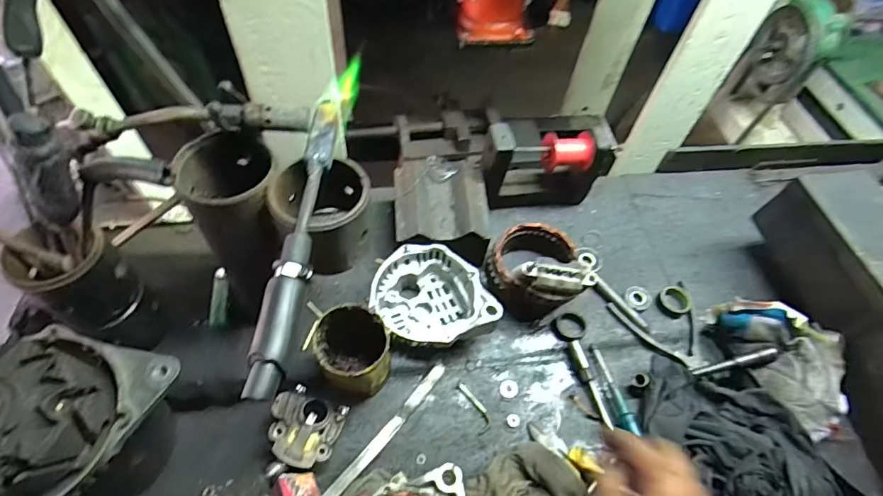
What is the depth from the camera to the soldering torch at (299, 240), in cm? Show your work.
Opposite edges: (336, 102), (255, 401)
True span across the line of sight ≈ 25.1 cm
Apparent span = √((336 - 255)² + (401 - 102)²) = 310 px
Focal length ≈ 460 px
Depth = focal length × true span / apparent span = 460 × 25.1 / 310 = 37.2 cm
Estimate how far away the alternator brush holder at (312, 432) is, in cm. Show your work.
Opposite edges: (316, 398), (285, 465)
True span across the line of sight ≈ 8.0 cm
Apparent span = √((316 - 285)² + (465 - 398)²) = 74 px
Depth = focal length × true span / apparent span = 460 × 8.0 / 74 = 49.7 cm
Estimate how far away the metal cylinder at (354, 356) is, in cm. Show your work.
Opposite edges: (353, 304), (354, 395)
True span across the line of sight ≈ 9.8 cm
Apparent span = √((354 - 353)² + (395 - 304)²) = 91 px
Depth = focal length × true span / apparent span = 460 × 9.8 / 91 = 49.5 cm
